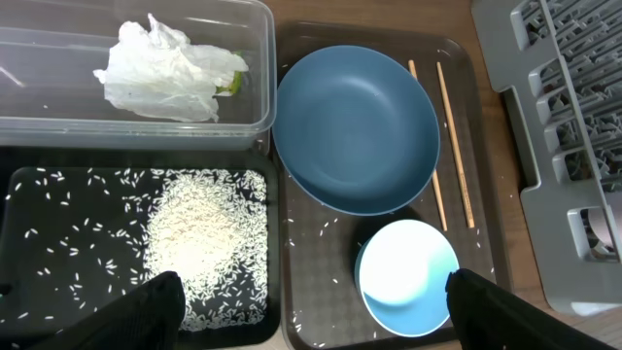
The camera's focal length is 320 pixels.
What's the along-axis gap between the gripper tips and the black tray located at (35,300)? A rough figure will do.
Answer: 14 cm
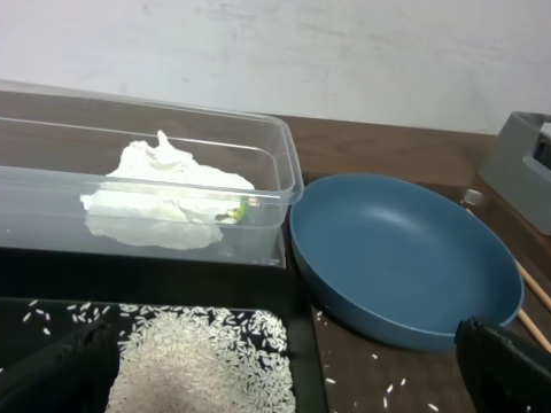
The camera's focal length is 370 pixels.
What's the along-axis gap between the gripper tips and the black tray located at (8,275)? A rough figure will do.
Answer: 13 cm
